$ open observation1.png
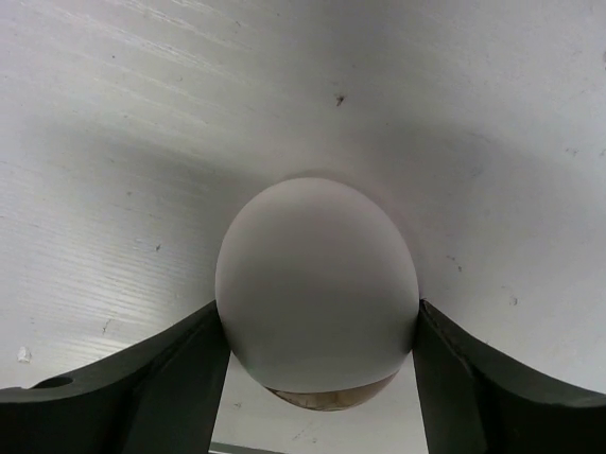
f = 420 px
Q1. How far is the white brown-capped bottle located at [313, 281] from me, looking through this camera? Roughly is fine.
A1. about 12 centimetres

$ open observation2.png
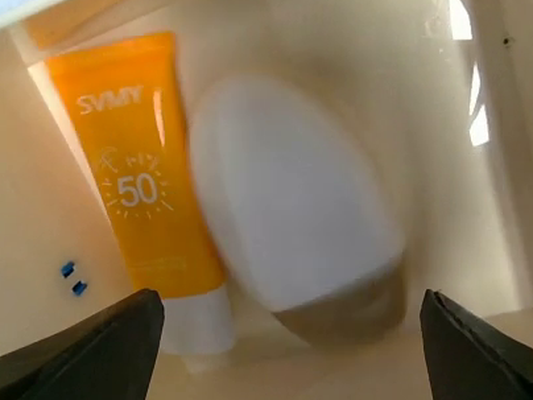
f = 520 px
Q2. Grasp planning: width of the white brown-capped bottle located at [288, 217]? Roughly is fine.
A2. about 6 centimetres

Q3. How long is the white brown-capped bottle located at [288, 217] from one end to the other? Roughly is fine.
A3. about 11 centimetres

